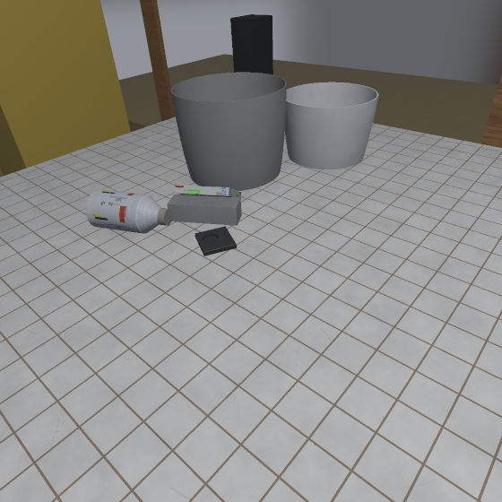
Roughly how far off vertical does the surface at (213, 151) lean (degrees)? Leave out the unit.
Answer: 4
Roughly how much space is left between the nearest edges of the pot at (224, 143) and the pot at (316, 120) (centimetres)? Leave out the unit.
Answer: 0.8
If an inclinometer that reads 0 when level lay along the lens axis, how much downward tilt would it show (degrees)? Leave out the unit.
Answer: 36
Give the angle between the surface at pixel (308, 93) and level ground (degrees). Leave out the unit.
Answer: 86
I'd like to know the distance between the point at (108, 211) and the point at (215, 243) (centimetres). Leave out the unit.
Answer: 19.7
